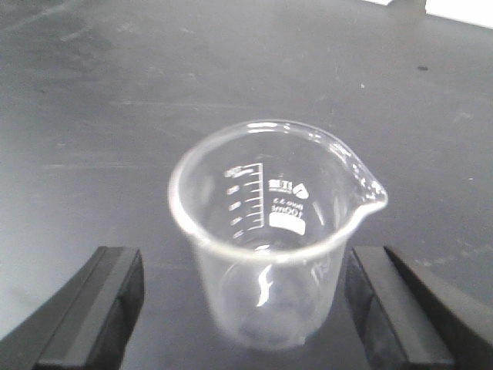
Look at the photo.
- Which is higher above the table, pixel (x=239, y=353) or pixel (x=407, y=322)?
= pixel (x=407, y=322)
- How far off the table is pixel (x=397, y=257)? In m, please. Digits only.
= 0.079
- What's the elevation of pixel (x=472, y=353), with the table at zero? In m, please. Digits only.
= 0.097
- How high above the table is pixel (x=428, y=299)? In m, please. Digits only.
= 0.087
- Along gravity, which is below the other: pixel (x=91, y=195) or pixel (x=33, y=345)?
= pixel (x=91, y=195)
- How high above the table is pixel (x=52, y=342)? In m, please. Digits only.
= 0.095
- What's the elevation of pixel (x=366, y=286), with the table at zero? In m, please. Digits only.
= 0.079
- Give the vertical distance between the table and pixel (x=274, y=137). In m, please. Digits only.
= 0.063
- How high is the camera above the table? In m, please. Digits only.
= 0.167
